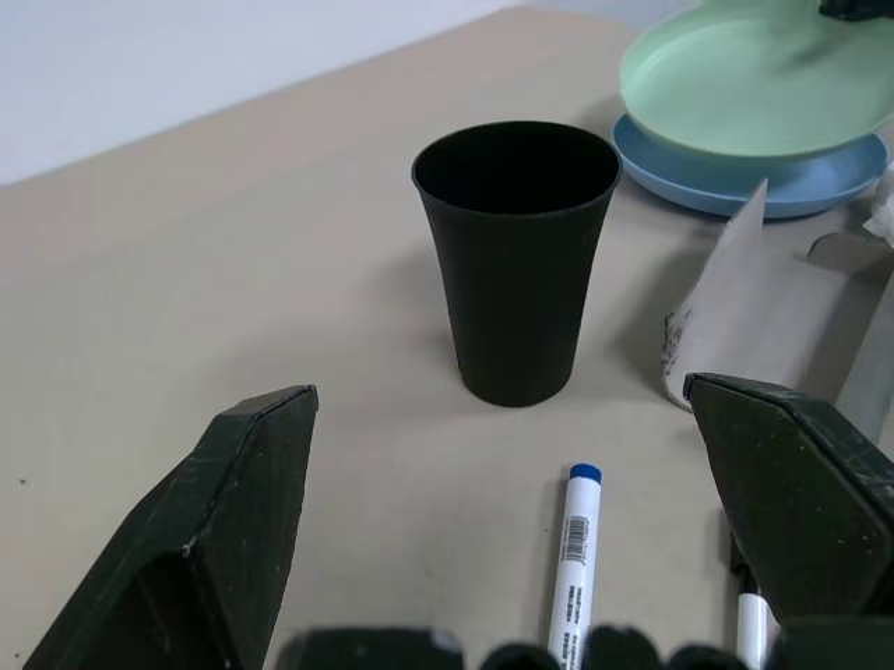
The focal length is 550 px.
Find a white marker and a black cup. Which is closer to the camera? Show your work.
White marker: at (573, 600), depth ~ 16.4 cm
Black cup: at (513, 257), depth ~ 18.5 cm
Compare the depths: 16.4 < 18.5
Answer: white marker
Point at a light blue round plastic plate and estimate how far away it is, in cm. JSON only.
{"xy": [713, 184], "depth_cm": 35.9}
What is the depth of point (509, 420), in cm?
24.3
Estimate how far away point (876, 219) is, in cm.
30.4
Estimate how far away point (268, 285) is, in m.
0.32
